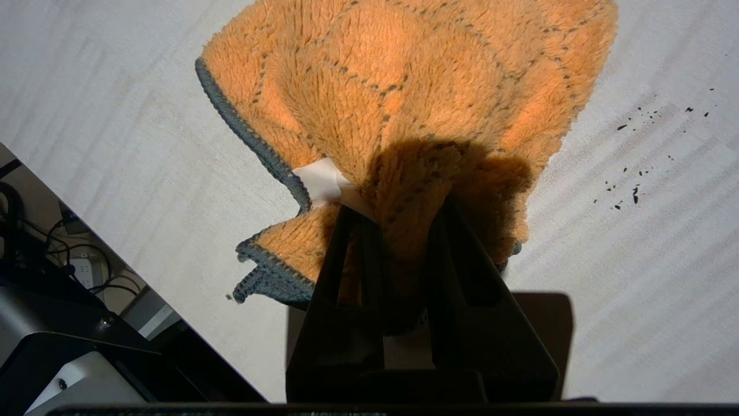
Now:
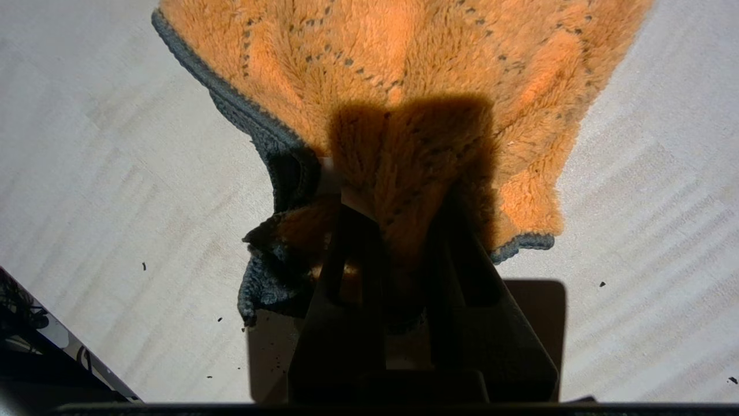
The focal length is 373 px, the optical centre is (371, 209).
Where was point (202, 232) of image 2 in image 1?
[151, 115]
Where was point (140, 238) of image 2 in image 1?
[106, 126]
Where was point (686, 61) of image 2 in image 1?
out of view
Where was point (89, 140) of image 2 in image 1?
[69, 54]
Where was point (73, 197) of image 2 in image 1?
[57, 100]
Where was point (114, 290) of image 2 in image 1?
[86, 171]
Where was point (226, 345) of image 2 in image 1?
[169, 207]
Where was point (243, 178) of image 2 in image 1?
[180, 69]
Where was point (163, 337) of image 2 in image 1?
[122, 206]
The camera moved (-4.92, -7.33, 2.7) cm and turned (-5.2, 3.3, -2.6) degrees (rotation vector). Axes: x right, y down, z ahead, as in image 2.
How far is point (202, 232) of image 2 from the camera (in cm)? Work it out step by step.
Match in image 1: (151, 115)
Lens distortion: small
With the camera's turn undone = (151, 115) rotated by (5.2, -3.3, 2.6) degrees = (119, 63)
Shift in y = 63 - 232 = -169 px
Pixels from centre = 63 - 209 = -146 px
Depth = (focal length * move down - pixels from centre * move ahead) / shift = (373 * (-7.33) - (-146) * 2.7) / (-169) = (-2734.09 - (-394.2)) / (-169) = -2339.89 / (-169) = 13.8 cm
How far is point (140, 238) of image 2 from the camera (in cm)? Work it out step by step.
Match in image 1: (106, 126)
Lens distortion: small
With the camera's turn undone = (106, 126) rotated by (5.2, -3.3, 2.6) degrees = (70, 72)
Shift in y = 72 - 238 = -166 px
Pixels from centre = 72 - 209 = -137 px
Depth = (focal length * move down - pixels from centre * move ahead) / shift = (373 * (-7.33) - (-137) * 2.7) / (-166) = (-2734.09 - (-369.9)) / (-166) = -2364.19 / (-166) = 14.2 cm
